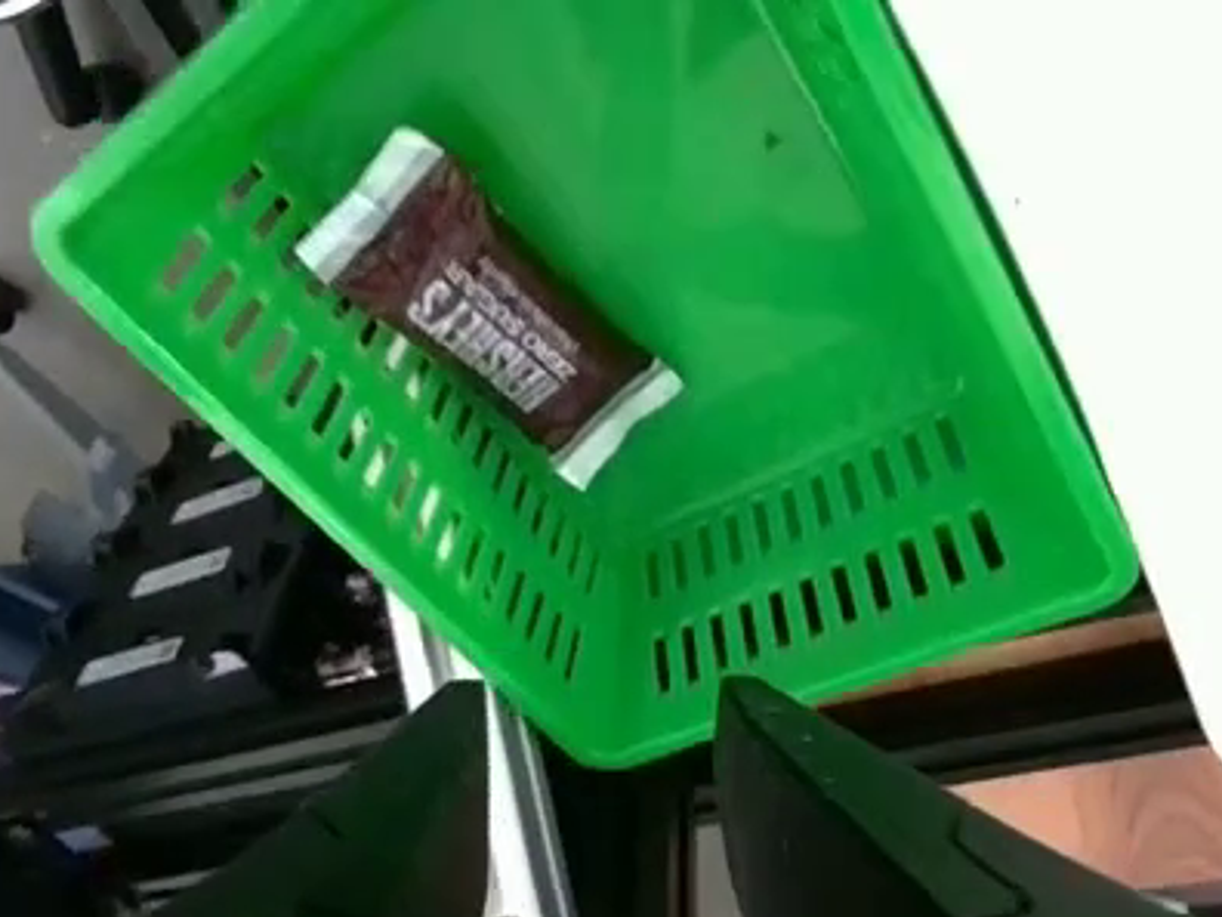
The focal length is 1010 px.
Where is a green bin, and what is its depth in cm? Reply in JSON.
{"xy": [847, 520], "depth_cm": 20.6}
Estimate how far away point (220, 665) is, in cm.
31.1
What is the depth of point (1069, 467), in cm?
15.1
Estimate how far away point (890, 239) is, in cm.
18.6
